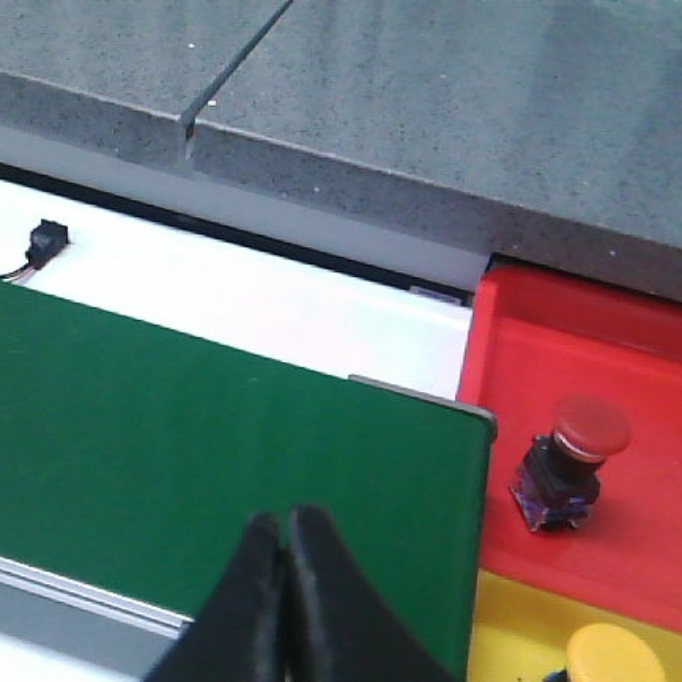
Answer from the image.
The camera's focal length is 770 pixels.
tool tip to the yellow cap along axis	14 cm
TCP centering move for the yellow cap	12 cm right / 14 cm down
